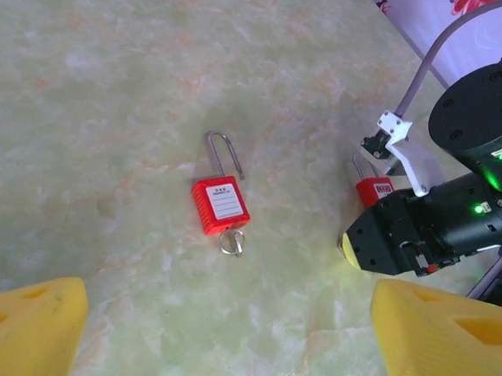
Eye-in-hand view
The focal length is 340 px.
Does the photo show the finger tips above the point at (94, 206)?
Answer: Nope.
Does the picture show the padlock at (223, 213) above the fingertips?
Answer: Yep.
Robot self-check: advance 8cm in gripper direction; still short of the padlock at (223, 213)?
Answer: Yep
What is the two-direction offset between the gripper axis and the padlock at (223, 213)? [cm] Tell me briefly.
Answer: Shift 0.5cm left and 10.4cm down.
